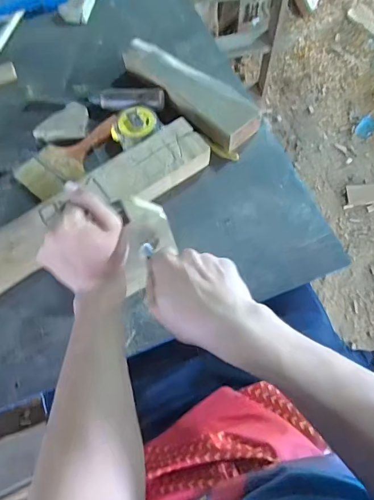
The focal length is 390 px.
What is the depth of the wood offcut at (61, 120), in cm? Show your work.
Opposite edges: (33, 129), (88, 123)
Real size ≈ 8.5 cm
Size in the image = √((88 - 33)² + (129 - 123)²) = 55 px
Distance from the camera = focal length × real size / size in the image = 390 × 8.5 / 55 = 60.3 cm
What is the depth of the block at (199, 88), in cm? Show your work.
Opposite edges: (128, 45), (253, 135)
Real size ≈ 23.6 cm
Size in the image = √((253 - 128)² + (135 - 45)²) = 154 px
Distance from the camera = focal length × real size / size in the image = 390 × 23.6 / 154 = 59.8 cm
